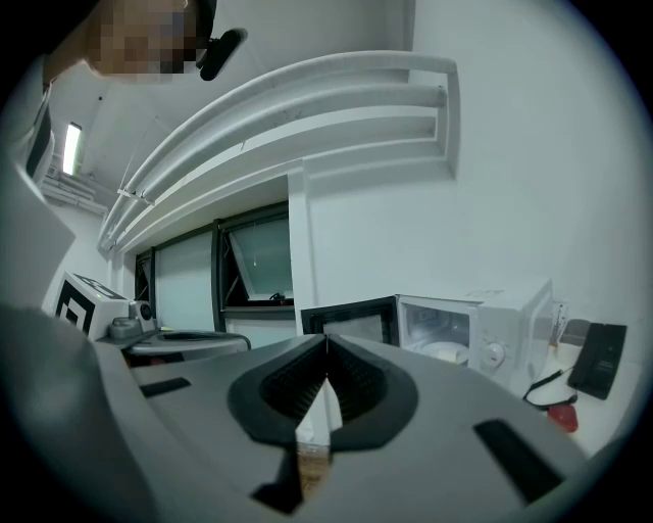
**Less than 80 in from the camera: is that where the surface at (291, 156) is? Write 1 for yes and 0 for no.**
1

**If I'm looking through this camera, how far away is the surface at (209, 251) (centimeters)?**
134.5 cm.

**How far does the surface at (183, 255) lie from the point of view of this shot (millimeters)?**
1429 mm.

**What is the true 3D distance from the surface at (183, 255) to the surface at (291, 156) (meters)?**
1.660 m.

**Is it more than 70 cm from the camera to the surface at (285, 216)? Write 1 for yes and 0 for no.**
1

